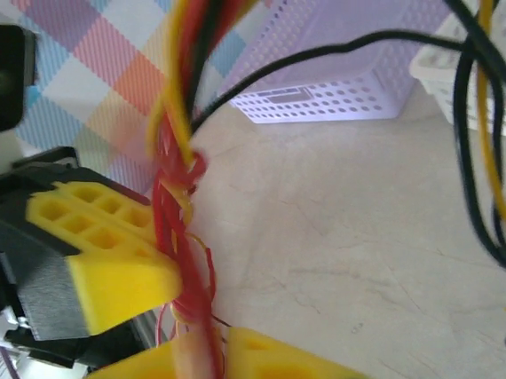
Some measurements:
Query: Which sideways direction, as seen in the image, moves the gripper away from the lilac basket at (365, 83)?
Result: left
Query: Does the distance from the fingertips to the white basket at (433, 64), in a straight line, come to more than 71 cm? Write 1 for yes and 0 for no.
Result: 0
